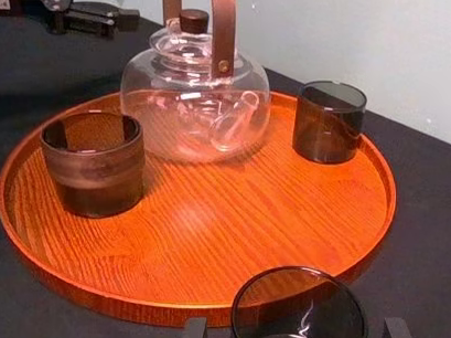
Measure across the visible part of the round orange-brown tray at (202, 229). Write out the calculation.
True size ~ 30.0 cm
Opposite edges: (9, 238), (392, 177)
Size in the image = sqrt((392 - 9)**2 + (238 - 177)**2) = 388 px
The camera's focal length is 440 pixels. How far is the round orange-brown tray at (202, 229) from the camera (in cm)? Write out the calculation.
Distance = focal length * true size / size in the image = 440 * 30.0 / 388 = 34.0 cm
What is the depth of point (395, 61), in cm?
50.6
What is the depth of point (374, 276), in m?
0.312
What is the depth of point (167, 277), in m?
0.288
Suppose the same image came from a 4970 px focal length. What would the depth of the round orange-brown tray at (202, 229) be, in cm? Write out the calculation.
Distance = focal length * true size / size in the image = 4970 * 30.0 / 388 = 384.3 cm
